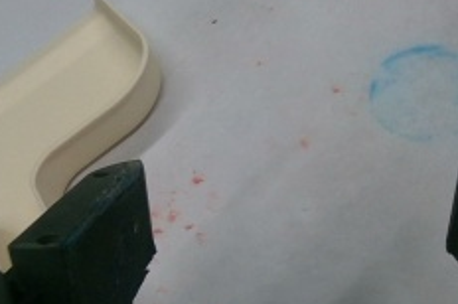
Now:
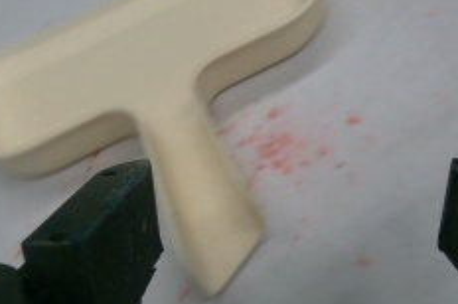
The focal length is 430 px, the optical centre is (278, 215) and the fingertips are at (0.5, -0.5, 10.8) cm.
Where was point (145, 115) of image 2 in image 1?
out of view
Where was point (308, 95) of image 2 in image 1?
[155, 163]
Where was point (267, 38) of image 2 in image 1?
[105, 117]
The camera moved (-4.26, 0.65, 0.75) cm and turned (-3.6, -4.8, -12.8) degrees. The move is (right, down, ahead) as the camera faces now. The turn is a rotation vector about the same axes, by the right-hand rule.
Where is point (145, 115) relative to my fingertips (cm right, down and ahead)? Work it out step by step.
Match in image 1: out of view, so can't triangulate
Depth by eye ≈ 19.2 cm
Right of the camera = (x - centre x) * depth / focal length = (145 - 278) * 19.2 / 430 = -5.9 cm
Down from the camera = (y - centre y) * depth / focal length = (115 - 215) * 19.2 / 430 = -4.5 cm
Offset = (right, down, depth) - fingertips = (-5.9, -4.5, 19.2) - (0.5, -0.5, 10.8) = (-6.4, -4.0, 8.4) cm
Between the fingers? no
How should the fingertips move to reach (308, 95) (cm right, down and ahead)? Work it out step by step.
Match in image 1: (155, 163)
Lens distortion: small
Without the rotation = (155, 163) rotated by (3.6, 4.8, 12.8) degrees = (209, 115)
Shift in x = 209 - 308 = -99 px
Pixels from centre = 209 - 278 = -69 px
Depth = (focal length * move right - pixels from centre * move ahead) / shift = (430 * (-4.26) - (-69) * 0.75) / (-99) = (-1831.8 - (-51.75)) / (-99) = -1780.05 / (-99) = 18.0 cm
Right of the camera = (x - centre x) * depth / focal length = (308 - 278) * 18.0 / 430 = 1.3 cm
Down from the camera = (y - centre y) * depth / focal length = (95 - 215) * 18.0 / 430 = -5.0 cm
Offset = (right, down, depth) - fingertips = (1.3, -5.0, 18.0) - (0.5, -0.5, 10.8) = (0.8, -4.5, 7.2) cm
Between the fingers? no
